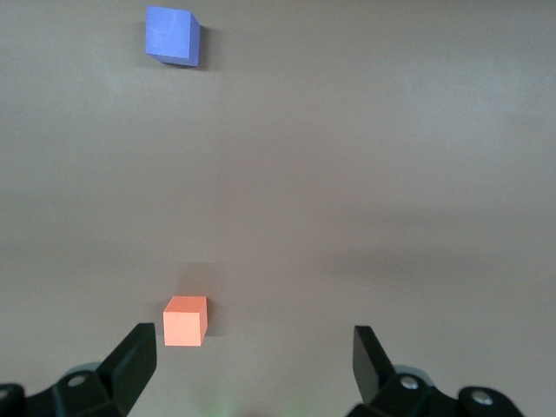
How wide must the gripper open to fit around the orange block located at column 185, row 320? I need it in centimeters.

7.7 centimeters

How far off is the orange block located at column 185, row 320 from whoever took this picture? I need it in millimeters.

552 millimeters

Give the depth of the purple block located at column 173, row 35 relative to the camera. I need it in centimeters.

45.6 centimeters

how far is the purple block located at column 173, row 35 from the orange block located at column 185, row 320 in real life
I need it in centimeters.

43.2 centimeters

